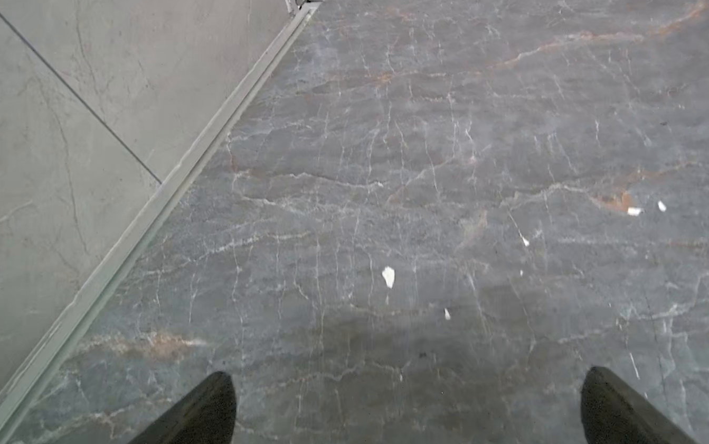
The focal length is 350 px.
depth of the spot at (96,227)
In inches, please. 11.3 inches
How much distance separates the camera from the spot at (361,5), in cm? 36.3 centimeters
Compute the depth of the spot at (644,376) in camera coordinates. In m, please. 0.129 meters
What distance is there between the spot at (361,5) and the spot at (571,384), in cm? 36.5 centimeters
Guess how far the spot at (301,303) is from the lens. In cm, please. 18.8 centimeters
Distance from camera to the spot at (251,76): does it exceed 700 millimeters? no
